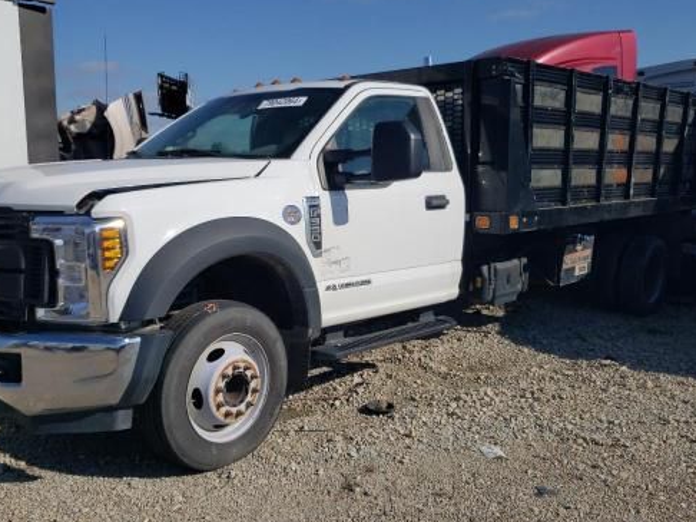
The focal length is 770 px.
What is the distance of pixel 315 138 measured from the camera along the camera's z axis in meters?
4.64

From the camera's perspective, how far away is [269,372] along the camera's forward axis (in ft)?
13.8

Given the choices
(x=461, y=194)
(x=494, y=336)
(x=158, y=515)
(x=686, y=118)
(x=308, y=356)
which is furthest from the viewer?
(x=686, y=118)

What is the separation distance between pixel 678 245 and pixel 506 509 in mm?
6173

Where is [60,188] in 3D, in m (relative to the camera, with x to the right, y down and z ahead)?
(-1.33, -0.34, 3.55)

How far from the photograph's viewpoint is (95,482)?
3817mm

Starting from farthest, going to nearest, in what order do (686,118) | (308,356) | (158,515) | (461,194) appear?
(686,118) > (461,194) > (308,356) > (158,515)

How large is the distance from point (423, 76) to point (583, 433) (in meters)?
2.97

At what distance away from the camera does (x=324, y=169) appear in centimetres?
461

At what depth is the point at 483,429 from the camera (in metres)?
4.61

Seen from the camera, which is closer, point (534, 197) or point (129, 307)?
point (129, 307)

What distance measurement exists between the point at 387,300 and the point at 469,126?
1.57 meters

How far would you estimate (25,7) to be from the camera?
6.42 meters

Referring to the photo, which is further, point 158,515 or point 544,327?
point 544,327

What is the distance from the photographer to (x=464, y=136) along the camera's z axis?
228 inches

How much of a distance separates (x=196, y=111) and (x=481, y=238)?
94.3 inches

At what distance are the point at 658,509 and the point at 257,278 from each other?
2.41 metres

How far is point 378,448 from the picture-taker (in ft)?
14.1

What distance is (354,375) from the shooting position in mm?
5661

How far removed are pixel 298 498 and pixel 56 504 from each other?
3.75 ft

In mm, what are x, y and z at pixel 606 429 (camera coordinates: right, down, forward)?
(1548, 1009, 4642)

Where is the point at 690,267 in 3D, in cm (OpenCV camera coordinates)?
(389, 8, 886)

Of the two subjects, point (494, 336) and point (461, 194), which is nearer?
point (461, 194)
